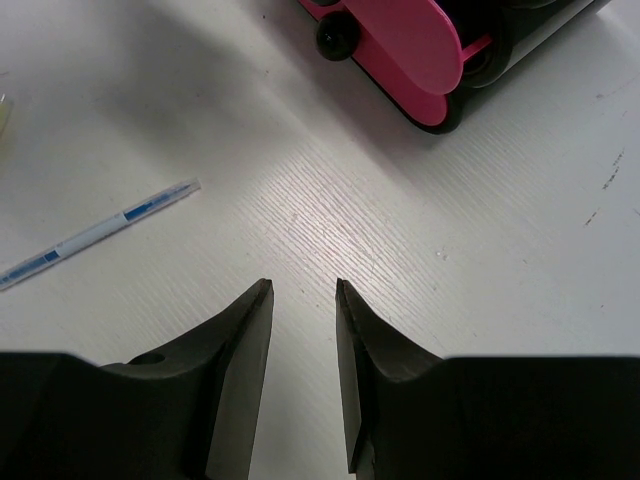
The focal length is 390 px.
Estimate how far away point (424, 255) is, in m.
0.27
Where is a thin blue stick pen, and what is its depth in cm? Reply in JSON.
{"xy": [94, 234], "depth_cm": 25.9}
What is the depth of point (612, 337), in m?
0.27
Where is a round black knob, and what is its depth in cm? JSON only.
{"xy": [338, 29], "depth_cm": 25.0}
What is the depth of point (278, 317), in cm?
25.9
